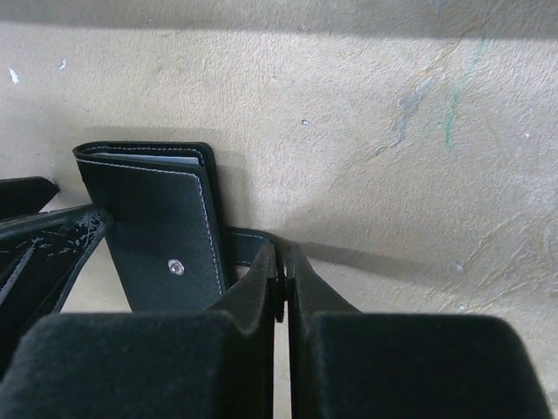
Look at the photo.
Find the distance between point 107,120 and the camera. Around 160 millimetres.
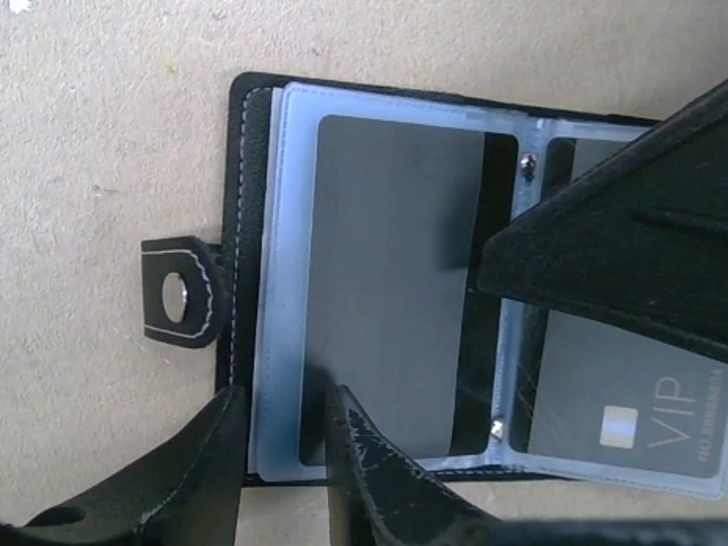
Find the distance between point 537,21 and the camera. Around 166 millimetres.
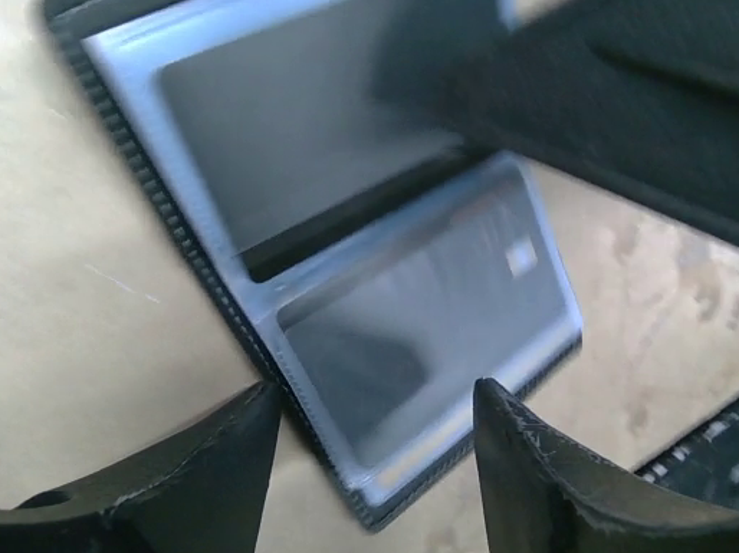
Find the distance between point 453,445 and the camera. Around 176 millimetres.
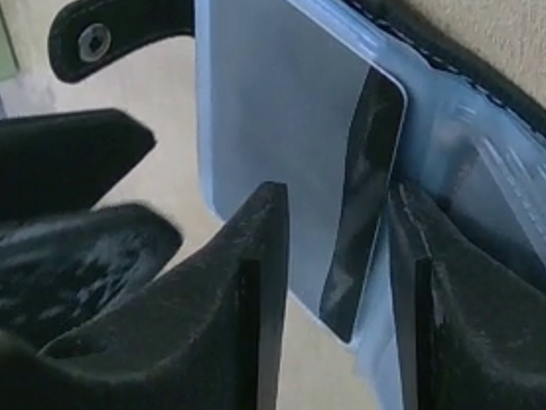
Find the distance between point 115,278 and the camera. Around 147 millimetres.
